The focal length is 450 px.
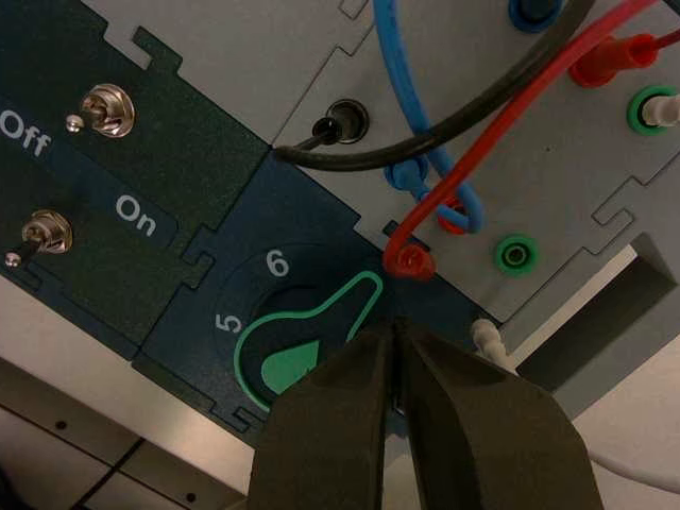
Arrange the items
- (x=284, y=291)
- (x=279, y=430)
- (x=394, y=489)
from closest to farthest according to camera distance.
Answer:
(x=279, y=430) → (x=284, y=291) → (x=394, y=489)

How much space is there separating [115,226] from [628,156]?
173 mm

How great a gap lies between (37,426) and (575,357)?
1.600 feet

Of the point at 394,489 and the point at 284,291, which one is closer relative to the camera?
the point at 284,291

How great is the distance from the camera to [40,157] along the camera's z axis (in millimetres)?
164

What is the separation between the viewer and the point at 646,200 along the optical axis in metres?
0.132

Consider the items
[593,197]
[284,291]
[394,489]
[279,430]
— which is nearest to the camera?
[279,430]

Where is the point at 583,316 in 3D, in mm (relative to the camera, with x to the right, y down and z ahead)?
(95, 24, 170)

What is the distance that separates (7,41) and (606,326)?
0.224 m

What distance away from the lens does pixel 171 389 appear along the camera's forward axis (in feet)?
0.619

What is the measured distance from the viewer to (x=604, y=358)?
6.00 inches

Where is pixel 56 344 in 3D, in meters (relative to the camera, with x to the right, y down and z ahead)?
(-0.184, 0.059, 0.305)

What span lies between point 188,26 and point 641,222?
0.500 feet

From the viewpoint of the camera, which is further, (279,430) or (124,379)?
(124,379)

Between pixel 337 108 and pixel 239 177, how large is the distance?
0.041m

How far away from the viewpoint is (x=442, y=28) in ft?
0.416

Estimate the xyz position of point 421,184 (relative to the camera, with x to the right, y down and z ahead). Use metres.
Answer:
(0.025, -0.021, 0.134)

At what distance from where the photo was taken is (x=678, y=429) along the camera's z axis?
251 mm

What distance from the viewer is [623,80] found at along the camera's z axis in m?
0.123

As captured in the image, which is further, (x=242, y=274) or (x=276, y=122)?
(x=242, y=274)

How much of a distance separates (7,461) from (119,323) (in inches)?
15.77

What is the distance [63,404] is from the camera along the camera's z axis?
1.523 feet

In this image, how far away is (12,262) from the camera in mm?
153
